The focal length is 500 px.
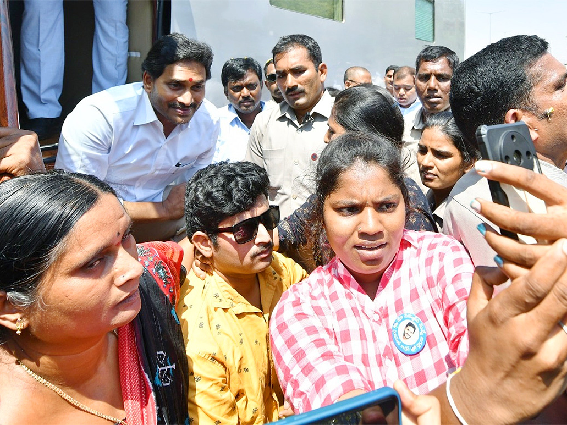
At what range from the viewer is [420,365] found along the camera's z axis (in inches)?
56.8

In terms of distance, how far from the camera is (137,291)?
148 centimetres

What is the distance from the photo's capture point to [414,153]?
363 centimetres

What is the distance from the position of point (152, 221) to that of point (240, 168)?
1.22 m

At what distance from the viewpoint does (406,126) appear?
4.45 meters

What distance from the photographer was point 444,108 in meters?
4.18

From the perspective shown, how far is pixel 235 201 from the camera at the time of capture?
6.84 ft

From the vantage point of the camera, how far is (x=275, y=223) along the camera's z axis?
2.26 metres

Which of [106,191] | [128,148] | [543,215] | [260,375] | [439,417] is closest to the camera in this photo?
[543,215]

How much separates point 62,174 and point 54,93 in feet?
10.7

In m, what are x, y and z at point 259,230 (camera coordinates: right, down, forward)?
(-0.10, 0.08, 2.11)

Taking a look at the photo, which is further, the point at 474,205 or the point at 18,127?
the point at 18,127

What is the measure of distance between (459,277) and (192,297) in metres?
1.07

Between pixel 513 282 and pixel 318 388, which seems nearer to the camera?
pixel 513 282

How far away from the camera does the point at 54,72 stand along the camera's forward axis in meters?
4.33

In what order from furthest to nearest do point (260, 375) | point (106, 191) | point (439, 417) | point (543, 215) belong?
1. point (260, 375)
2. point (106, 191)
3. point (439, 417)
4. point (543, 215)

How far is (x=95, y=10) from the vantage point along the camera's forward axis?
435 cm

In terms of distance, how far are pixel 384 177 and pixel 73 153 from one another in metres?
2.18

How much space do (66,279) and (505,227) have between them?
1087 mm

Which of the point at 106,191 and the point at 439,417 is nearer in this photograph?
the point at 439,417

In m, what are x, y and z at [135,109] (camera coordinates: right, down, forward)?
(-0.99, -0.69, 3.38)

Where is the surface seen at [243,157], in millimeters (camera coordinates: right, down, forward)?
(-377, -527, 4791)

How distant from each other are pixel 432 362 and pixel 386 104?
5.09ft
